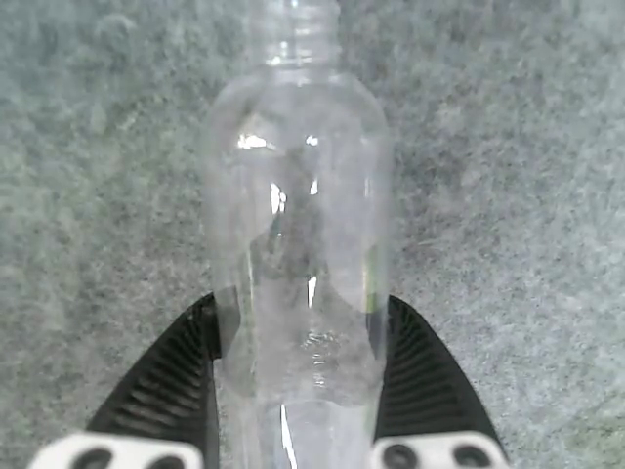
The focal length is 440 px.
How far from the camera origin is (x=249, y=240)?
124 mm

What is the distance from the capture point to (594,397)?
169 mm

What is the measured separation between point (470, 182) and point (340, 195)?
0.137ft

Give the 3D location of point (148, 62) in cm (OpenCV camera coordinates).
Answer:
(-4.4, -4.4, 11.2)

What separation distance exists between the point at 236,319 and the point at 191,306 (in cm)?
1.4

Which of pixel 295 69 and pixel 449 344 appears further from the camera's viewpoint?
pixel 449 344

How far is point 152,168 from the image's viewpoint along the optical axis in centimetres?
12.0

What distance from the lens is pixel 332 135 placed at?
11.9 centimetres

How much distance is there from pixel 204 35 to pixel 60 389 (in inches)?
4.43

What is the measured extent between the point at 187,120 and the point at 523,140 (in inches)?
3.85

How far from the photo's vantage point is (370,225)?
0.130m

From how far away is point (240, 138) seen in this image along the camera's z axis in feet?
0.379

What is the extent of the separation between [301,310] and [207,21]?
3.21 inches

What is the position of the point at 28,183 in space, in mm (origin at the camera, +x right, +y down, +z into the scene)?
(-77, -14, 116)

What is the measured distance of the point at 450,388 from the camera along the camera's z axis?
0.092 meters

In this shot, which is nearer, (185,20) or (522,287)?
(185,20)

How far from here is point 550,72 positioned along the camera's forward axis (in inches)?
5.05

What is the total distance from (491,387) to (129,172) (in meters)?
0.140

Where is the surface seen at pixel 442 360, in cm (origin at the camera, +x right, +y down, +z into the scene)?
(2.8, 2.8, 10.1)

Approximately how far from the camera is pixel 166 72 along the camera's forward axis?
4.48 inches
